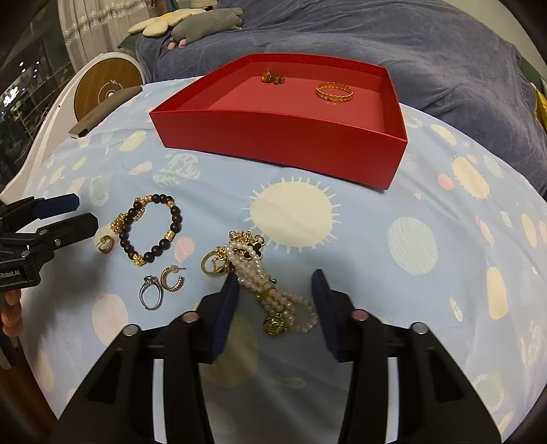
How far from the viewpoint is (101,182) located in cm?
19.4

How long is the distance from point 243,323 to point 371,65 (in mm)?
366

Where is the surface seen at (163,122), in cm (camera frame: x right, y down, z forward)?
(-11.2, -10.1, 17.7)

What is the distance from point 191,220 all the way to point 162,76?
1169mm

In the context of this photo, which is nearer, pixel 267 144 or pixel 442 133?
pixel 267 144

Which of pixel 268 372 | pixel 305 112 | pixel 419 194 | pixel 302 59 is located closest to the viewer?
pixel 268 372

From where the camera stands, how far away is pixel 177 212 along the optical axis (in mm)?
156

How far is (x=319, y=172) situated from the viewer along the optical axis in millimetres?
165

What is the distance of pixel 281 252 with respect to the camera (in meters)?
0.13

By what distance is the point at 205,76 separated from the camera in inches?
8.84

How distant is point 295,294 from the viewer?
0.12 meters

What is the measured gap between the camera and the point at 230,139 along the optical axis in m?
0.17

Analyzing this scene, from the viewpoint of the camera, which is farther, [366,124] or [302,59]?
[302,59]

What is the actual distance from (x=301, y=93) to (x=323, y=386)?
32.9 centimetres

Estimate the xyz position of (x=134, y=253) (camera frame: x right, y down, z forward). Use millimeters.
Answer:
(-109, 25, 137)

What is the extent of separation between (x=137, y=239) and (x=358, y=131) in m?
0.18

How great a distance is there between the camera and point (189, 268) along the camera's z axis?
0.430 ft

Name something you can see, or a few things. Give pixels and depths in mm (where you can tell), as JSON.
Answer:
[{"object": "round pendant", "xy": [273, 325], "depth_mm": 107}, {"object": "gold watch", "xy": [272, 77], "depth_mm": 287}, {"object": "gold ring", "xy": [212, 264]}, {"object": "blue planet-print cloth", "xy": [427, 191], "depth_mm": 153}, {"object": "gold chain bangle", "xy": [334, 92]}]
